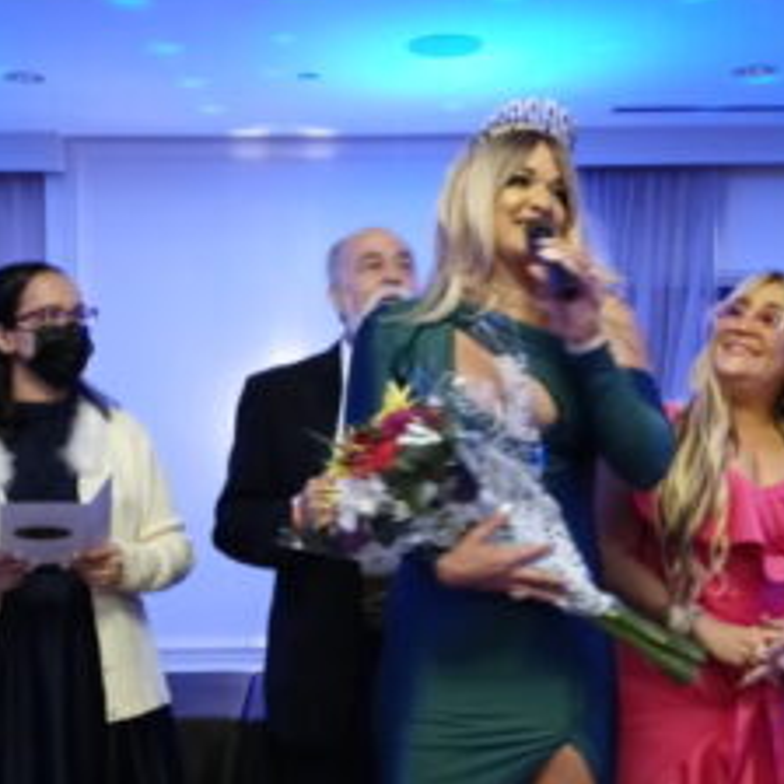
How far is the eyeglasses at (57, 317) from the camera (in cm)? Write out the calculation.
Edges: (17, 320), (98, 314)
Actual span ~ 14.4 cm
Span in the image = sqrt((98 - 17)**2 + (320 - 314)**2) = 81 px
Focal length ~ 1620 px
Distance from the camera = focal length * actual span / span in the image = 1620 * 14.4 / 81 = 288.0 cm
